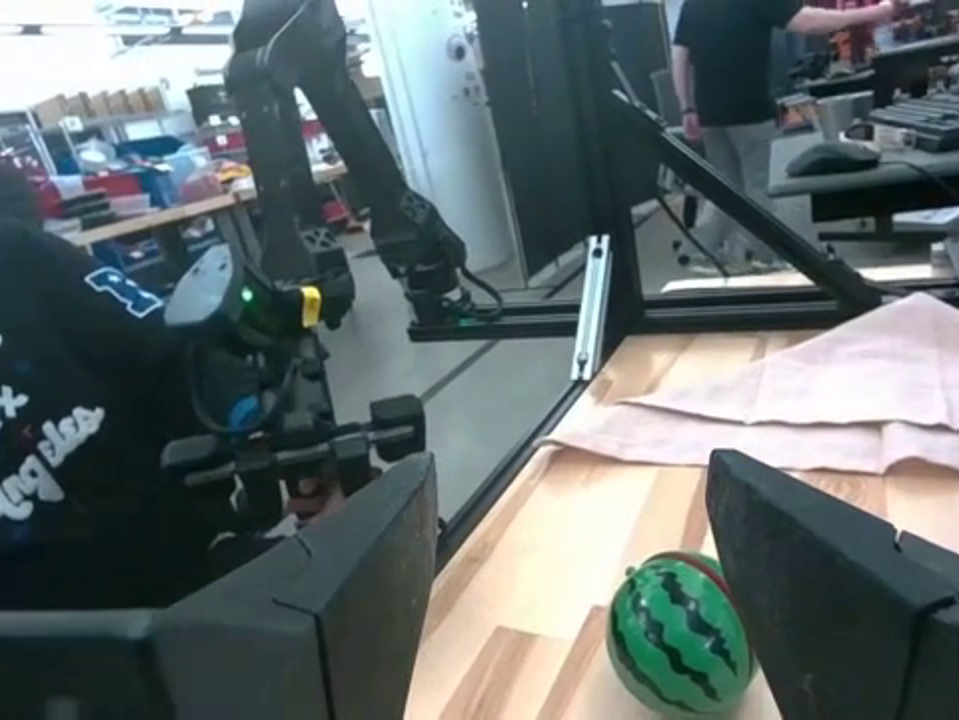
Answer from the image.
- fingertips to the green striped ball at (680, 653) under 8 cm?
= no
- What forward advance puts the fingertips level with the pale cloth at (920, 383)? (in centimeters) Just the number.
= 32
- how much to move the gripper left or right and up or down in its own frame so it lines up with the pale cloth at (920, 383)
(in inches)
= 11 to the right; 5 down
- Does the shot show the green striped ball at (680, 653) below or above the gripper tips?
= below
